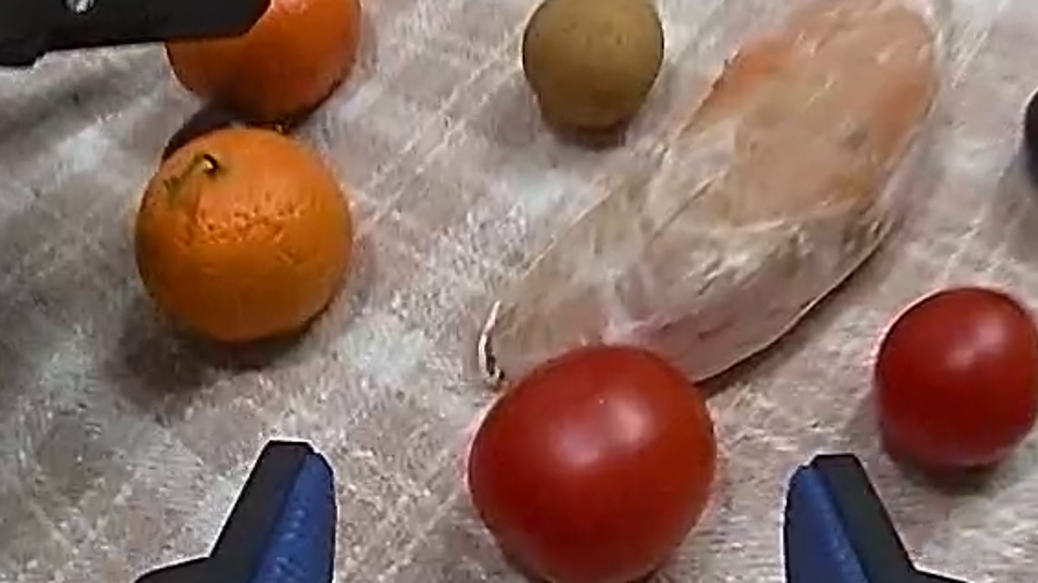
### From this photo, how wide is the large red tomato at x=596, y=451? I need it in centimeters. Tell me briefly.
The large red tomato at x=596, y=451 is roughly 3 centimeters across.

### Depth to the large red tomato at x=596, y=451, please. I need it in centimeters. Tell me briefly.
The large red tomato at x=596, y=451 appears at a camera distance of 14 centimeters.

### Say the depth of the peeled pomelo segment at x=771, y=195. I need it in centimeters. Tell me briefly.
The range from the camera to the peeled pomelo segment at x=771, y=195 is 15 centimeters.

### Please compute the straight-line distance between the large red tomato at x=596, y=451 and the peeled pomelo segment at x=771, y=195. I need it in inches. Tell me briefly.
The large red tomato at x=596, y=451 and the peeled pomelo segment at x=771, y=195 are 2 inches apart.

